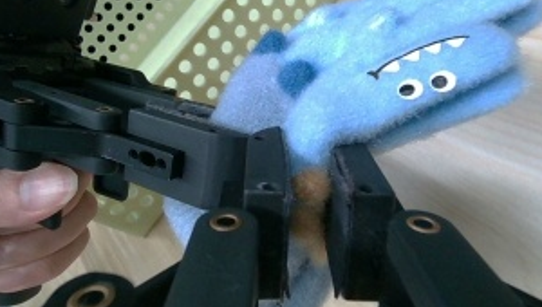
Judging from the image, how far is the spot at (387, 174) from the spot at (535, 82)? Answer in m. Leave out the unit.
0.089
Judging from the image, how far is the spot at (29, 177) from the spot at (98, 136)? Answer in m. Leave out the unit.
0.032
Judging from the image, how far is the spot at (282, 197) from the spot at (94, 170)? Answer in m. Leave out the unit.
0.081
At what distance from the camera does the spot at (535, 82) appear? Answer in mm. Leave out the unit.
203
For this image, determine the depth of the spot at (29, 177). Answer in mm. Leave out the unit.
129
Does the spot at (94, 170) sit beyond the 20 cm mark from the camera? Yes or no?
No.
